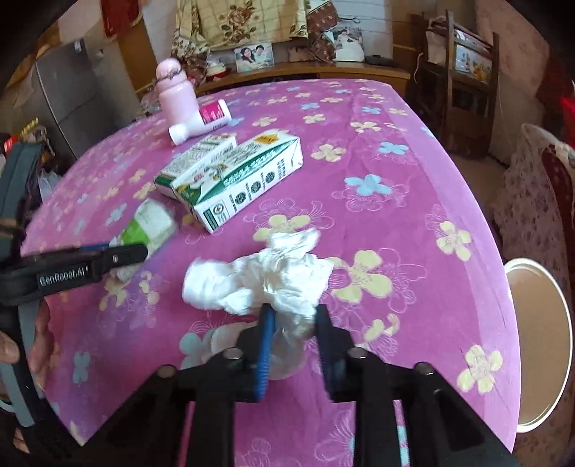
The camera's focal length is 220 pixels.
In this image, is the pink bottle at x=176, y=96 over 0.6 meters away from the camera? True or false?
false
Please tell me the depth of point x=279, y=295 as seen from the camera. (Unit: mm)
112 millimeters
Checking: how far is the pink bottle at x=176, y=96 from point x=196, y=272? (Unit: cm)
35.8 centimeters
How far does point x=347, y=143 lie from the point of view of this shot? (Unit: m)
0.249 meters
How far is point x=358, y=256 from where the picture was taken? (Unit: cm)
15.6 centimeters
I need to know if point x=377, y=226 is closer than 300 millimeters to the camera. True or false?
true
